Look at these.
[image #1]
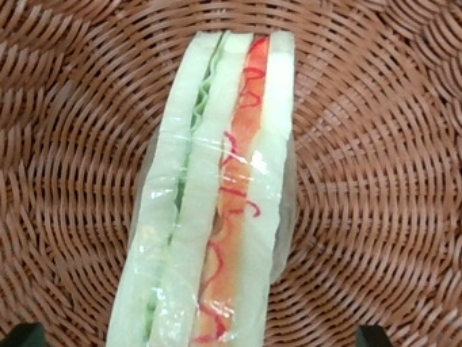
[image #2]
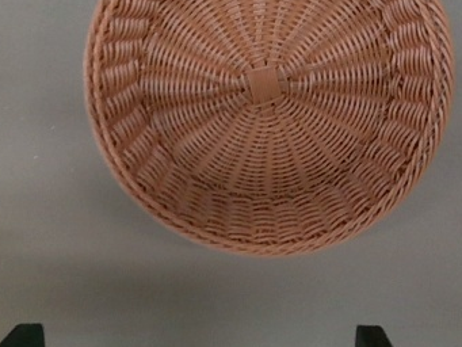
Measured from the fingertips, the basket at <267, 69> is 32.1 cm away.
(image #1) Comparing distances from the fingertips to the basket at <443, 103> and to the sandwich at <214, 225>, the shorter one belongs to the sandwich.
